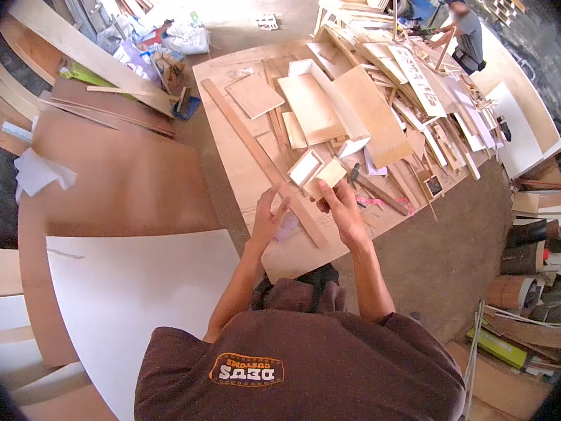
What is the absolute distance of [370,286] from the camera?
14.09 inches

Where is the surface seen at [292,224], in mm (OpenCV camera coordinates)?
(42, 49, 760)

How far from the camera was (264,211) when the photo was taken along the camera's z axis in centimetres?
51.0

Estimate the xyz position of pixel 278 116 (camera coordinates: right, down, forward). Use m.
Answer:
(-0.010, -0.409, 0.882)

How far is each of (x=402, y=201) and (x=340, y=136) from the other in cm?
39.3

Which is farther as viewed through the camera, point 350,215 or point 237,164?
point 237,164

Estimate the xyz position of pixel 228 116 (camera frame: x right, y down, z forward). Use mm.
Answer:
(-231, -419, 876)

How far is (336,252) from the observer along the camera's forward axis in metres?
0.739

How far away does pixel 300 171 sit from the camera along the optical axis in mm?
777

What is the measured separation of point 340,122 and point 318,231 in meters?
0.492

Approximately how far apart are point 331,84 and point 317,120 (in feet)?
0.688

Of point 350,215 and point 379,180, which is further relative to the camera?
point 379,180

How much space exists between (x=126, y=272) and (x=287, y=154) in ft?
2.580

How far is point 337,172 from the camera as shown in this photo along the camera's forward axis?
1.290ft

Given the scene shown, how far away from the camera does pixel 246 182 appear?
0.806 meters

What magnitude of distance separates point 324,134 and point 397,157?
0.321 m

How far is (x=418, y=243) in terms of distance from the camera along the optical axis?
141.9 cm

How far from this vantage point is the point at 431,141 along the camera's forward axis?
88.3 centimetres

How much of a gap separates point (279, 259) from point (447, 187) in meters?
0.922

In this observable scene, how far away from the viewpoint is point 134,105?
1.250m
